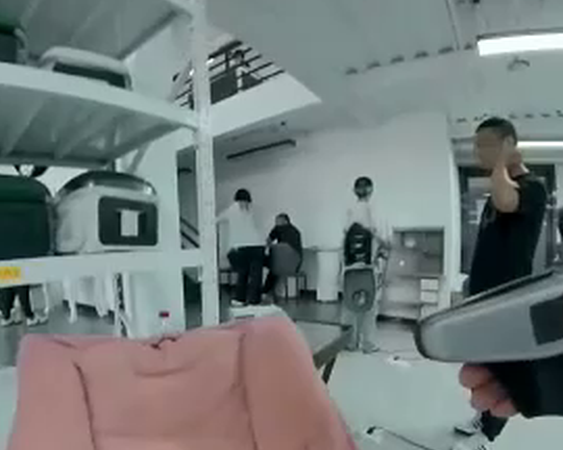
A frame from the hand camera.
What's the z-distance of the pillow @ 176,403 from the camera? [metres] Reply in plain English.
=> The camera's distance to the pillow @ 176,403 comes out to 0.6m.
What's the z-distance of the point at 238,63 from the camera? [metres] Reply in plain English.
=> The camera's distance to the point at 238,63 comes out to 4.4m.
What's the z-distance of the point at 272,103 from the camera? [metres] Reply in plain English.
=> The camera's distance to the point at 272,103 comes out to 3.9m.
